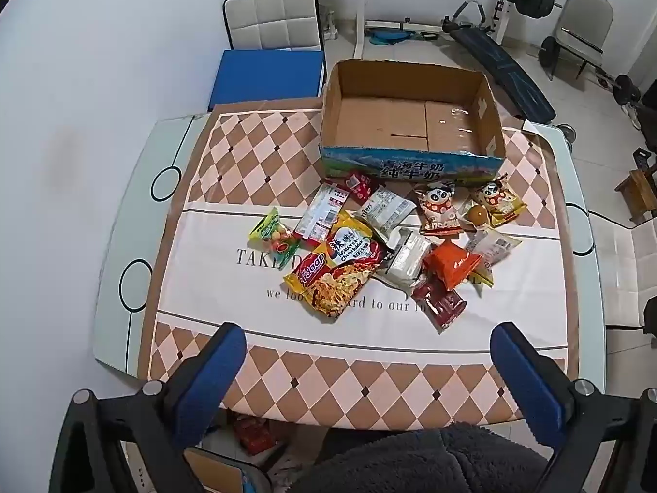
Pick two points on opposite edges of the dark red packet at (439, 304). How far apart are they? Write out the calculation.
Physical span ≈ 9.1 cm
Endpoints: (419, 284), (454, 319)
Span in the image = √((454 − 419)² + (319 − 284)²) = 49 px
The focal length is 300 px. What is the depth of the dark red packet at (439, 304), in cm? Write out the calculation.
Distance = focal length × physical span / span in the image = 300 × 9.1 / 49 = 55.7 cm
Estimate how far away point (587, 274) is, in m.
0.542
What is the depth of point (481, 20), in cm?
187.3
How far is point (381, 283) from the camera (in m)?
0.541
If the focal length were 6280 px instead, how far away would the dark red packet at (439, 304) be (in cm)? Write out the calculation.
Distance = focal length × physical span / span in the image = 6280 × 9.1 / 49 = 1166.3 cm
